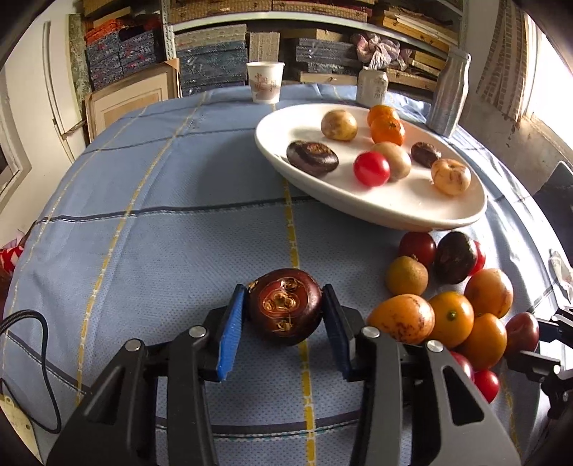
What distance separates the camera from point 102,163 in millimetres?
242

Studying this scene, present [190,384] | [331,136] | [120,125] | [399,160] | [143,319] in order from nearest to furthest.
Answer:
[190,384] → [143,319] → [399,160] → [331,136] → [120,125]

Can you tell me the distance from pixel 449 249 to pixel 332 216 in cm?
9.7

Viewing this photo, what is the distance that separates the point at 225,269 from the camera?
145mm

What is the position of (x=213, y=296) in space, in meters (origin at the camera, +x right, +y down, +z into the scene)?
(-0.044, 0.038, 0.132)

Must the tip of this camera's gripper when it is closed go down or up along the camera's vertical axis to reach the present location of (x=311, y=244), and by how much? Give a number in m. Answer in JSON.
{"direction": "up", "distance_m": 0.029}

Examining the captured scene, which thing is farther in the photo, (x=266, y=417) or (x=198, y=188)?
(x=198, y=188)

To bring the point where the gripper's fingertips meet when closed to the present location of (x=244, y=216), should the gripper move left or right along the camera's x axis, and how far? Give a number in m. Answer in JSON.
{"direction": "left", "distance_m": 0.031}

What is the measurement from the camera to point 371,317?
100 millimetres

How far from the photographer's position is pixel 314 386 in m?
0.098

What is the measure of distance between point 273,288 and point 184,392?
2.75 inches

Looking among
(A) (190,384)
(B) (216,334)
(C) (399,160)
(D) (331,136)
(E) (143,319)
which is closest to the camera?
(A) (190,384)

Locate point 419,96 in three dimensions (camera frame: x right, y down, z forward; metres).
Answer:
(0.894, -0.910, 1.018)

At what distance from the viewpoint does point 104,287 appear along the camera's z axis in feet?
0.417

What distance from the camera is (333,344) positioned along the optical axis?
9.0 cm

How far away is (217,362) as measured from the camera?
0.066 meters

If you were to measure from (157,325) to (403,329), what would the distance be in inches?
5.56

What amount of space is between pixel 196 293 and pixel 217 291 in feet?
0.048

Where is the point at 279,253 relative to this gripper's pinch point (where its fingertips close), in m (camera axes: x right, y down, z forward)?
(-0.003, -0.023, 0.023)

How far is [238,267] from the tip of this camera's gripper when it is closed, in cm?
3.6

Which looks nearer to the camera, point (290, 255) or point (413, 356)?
point (413, 356)

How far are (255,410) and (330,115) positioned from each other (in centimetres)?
28.7

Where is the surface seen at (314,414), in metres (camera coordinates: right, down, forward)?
(0.016, 0.094, 0.087)

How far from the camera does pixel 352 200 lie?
0.409 feet

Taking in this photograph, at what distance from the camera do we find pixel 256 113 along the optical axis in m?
0.335

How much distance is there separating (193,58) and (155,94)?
290 millimetres

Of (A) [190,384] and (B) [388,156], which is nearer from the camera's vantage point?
(A) [190,384]
